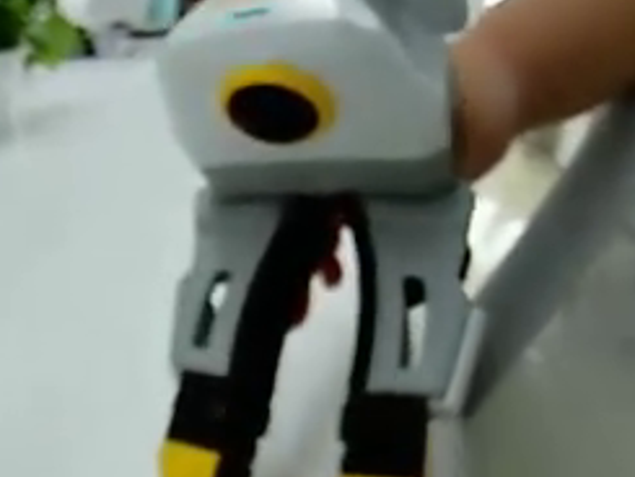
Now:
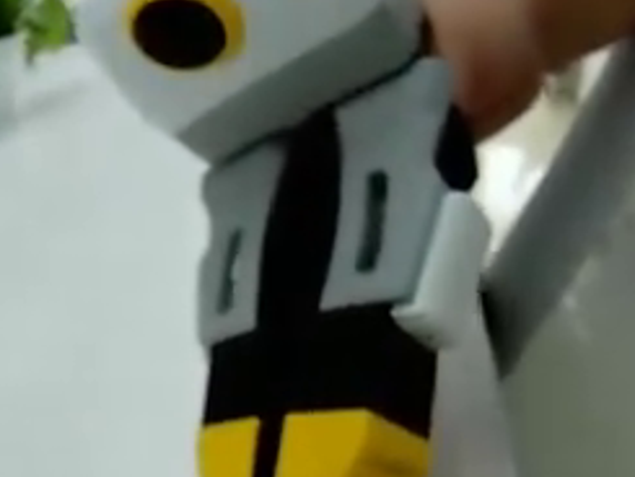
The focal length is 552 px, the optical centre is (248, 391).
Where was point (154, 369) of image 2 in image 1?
[145, 390]
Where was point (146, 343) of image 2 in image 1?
[138, 365]
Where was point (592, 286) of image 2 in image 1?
[558, 337]
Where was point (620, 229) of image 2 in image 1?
[588, 287]
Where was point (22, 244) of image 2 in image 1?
[17, 258]
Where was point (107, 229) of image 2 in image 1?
[101, 251]
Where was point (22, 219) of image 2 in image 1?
[17, 232]
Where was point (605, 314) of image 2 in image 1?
[568, 365]
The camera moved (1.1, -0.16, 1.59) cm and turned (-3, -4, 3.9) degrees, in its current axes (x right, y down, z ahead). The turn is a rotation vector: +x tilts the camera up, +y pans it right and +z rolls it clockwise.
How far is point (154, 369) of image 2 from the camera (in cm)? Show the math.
Same point in image 1: (145, 390)
Lens distortion: small
Without the rotation = (145, 390) rotated by (3, 4, -3.9) degrees = (184, 367)
Disparity in x = 184 - 154 = 30 px
Pixels from centre = 184 - 248 = -64 px
Depth = (focal length × move right - pixels from centre × move ahead) / disparity = (552 × 1.1 - (-64) × 1.59) / 30 = (607.2 - (-101.76)) / 30 = 708.96 / 30 = 23.6 cm
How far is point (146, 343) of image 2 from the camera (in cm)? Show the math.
Same point in image 1: (138, 365)
Lens distortion: small
Without the rotation = (138, 365) rotated by (3, 4, -3.9) degrees = (175, 343)
Disparity in x = 175 - 146 = 29 px
Pixels from centre = 175 - 248 = -73 px
Depth = (focal length × move right - pixels from centre × move ahead) / disparity = (552 × 1.1 - (-73) × 1.59) / 29 = (607.2 - (-116.07)) / 29 = 723.27 / 29 = 24.9 cm
